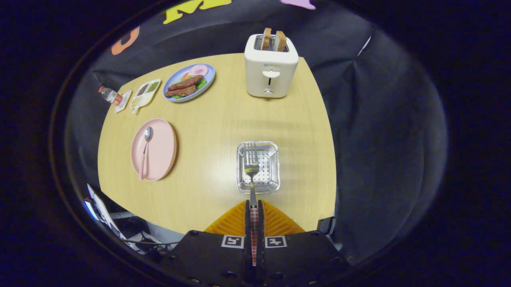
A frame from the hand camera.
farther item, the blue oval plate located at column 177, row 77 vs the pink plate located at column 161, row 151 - the blue oval plate
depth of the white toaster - 9.6 inches
